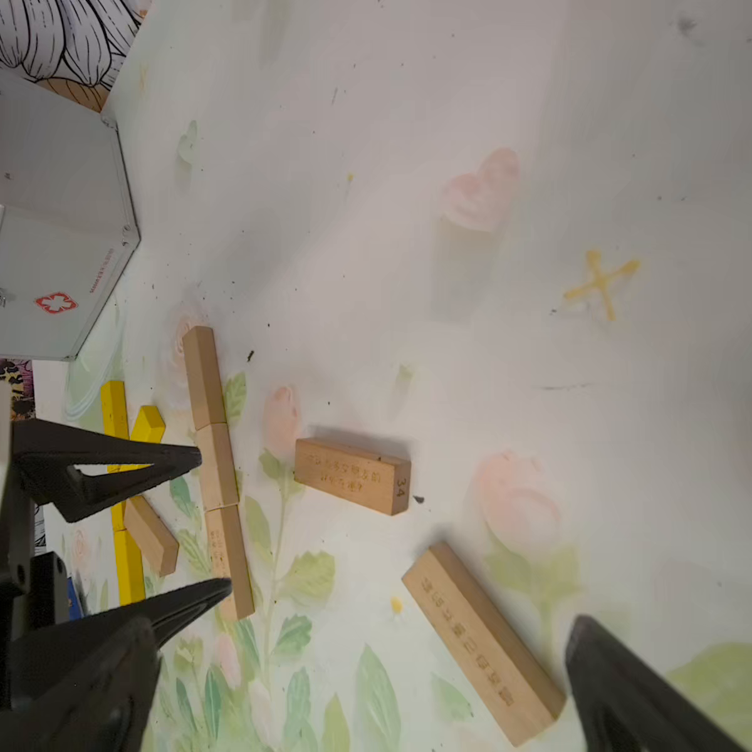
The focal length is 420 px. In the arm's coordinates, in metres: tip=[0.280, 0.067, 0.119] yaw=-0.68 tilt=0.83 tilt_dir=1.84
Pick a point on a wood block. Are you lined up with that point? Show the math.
Wood block: at (522, 698)
Going straight down, the gripper lands at: (538, 519)
Error right in the image ≈ 0.000 m
Error up in the image ≈ -0.064 m
Image right, in the arm's axes = (cos(yaw), sin(yaw)) = (cos(-0.68), sin(-0.68)) = (0.778, -0.629)
Image up, in the arm's axes = (-sin(yaw), cos(yaw)) = (0.629, 0.778)
Move = error right · image right + error up · image up = 0.000 · (0.778, -0.629) + (-0.064) · (0.629, 0.778) = (-0.040, -0.050) m
Target = tip + move = (0.280, 0.067) + (-0.040, -0.050) = (0.240, 0.017) m
Distance to move = √((-0.040)² + (-0.050)²) = 0.064 m
Lined up (within 0.02 m)? 0.064 ≥ 0.02, so no
